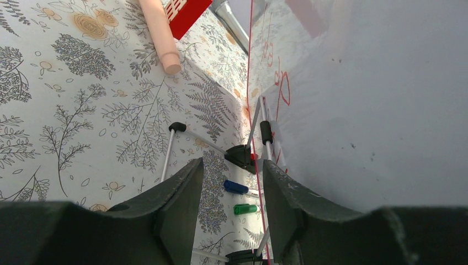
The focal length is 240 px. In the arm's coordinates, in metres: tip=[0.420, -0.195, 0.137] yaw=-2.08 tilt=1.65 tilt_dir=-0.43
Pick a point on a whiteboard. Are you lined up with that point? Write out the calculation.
Whiteboard: at (366, 58)
Spot straight below the gripper: (231, 164)
Error right in the picture ≈ -0.005 m (as if seen from straight overhead; perspective puts the point's pixel right of the landing spot)
Error up in the picture ≈ 0.002 m
Picture right, in the arm's axes = (cos(yaw), sin(yaw)) = (cos(-2.08), sin(-2.08)) = (-0.487, -0.873)
Picture up, in the arm's axes = (-sin(yaw), cos(yaw)) = (0.873, -0.487)
Move = error right × picture right + error up × picture up = -0.005 × (-0.487, -0.873) + 0.002 × (0.873, -0.487) = (0.004, 0.003) m
New position = tip + move = (0.420, -0.195) + (0.004, 0.003) = (0.424, -0.192) m
Length of the move = √(0.004² + 0.003²) = 0.005 m
Lined up (within 0.02 m)? 0.005 < 0.02, so yes
